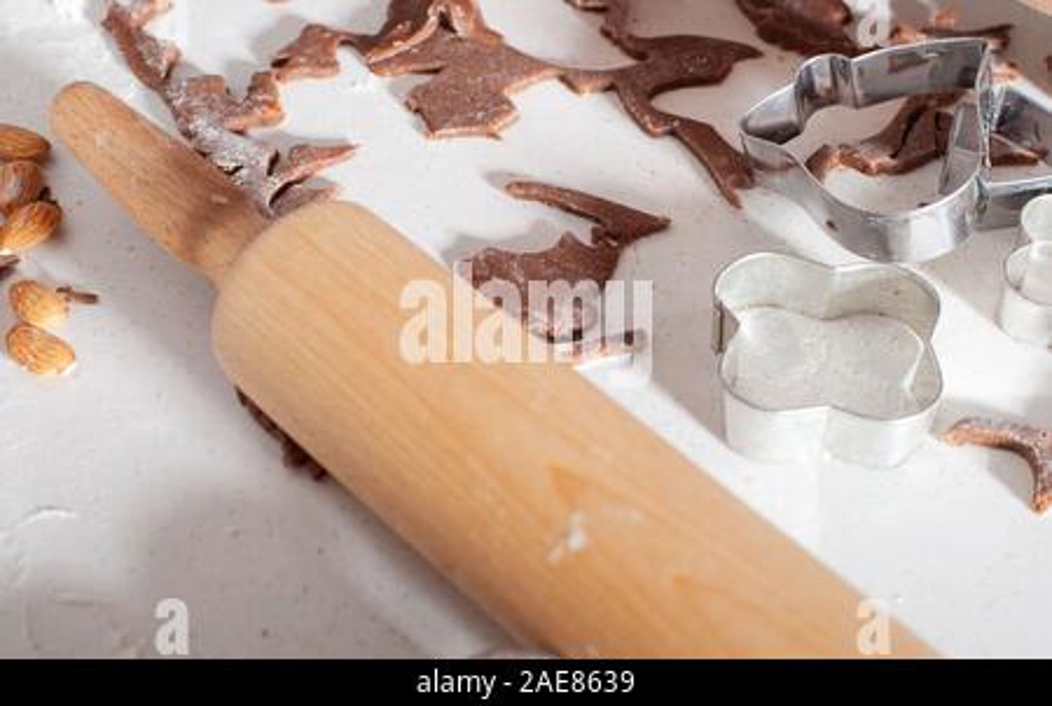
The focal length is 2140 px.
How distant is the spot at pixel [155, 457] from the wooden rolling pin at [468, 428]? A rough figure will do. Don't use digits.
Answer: four inches
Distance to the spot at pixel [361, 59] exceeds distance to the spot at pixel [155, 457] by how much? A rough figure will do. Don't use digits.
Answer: four inches
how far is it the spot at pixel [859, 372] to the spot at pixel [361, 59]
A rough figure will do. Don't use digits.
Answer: eight inches
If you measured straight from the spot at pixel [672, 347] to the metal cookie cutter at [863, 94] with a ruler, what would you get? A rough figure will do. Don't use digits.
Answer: four inches
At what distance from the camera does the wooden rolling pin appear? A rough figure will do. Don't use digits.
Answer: nineteen inches
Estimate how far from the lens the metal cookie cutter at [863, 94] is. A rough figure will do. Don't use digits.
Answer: twenty-four inches
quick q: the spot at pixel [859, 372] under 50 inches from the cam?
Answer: yes
